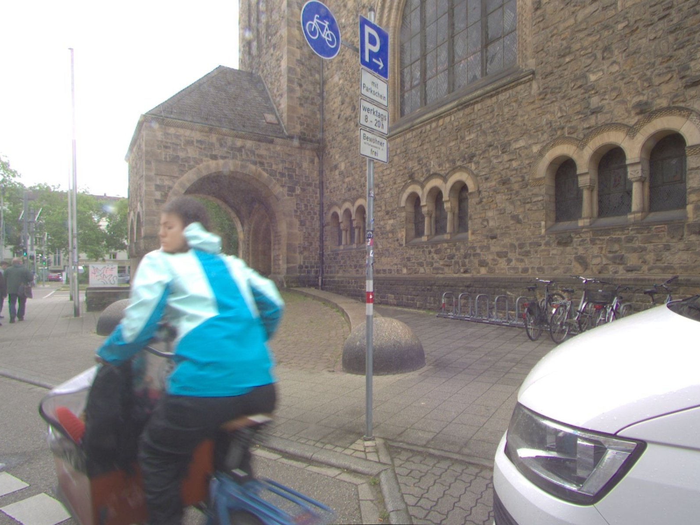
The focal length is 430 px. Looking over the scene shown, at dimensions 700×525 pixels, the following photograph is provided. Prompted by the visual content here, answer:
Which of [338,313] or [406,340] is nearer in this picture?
[406,340]

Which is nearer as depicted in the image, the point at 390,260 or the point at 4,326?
the point at 4,326

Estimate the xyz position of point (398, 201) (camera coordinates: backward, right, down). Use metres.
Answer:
(-14.80, 1.69, -2.01)

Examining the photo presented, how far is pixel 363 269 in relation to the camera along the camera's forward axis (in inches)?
657

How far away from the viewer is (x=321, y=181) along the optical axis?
1947 cm

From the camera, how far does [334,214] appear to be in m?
18.9

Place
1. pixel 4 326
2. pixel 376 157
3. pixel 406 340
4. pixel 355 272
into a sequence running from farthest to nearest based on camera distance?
pixel 355 272
pixel 4 326
pixel 406 340
pixel 376 157

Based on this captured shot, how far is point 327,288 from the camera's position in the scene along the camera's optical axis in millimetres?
18842

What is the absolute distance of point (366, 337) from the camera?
627 centimetres

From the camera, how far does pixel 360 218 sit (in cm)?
1727

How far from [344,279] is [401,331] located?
11.3 m

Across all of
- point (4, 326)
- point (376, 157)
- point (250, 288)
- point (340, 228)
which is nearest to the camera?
point (250, 288)

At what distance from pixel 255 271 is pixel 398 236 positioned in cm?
1320

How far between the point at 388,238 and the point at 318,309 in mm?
3682

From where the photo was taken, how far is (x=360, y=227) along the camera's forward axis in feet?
56.7

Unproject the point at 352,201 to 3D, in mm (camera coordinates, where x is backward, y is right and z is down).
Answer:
(-17277, 107, -2344)

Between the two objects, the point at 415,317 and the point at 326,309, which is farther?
the point at 326,309

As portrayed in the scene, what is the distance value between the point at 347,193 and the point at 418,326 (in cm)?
861

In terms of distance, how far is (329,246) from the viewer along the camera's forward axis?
19.0 m

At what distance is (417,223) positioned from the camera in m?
14.5

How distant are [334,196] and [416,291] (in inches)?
269

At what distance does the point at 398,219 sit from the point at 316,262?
18.8 feet

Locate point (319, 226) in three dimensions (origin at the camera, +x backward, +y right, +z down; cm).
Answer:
(-1945, -137, -155)
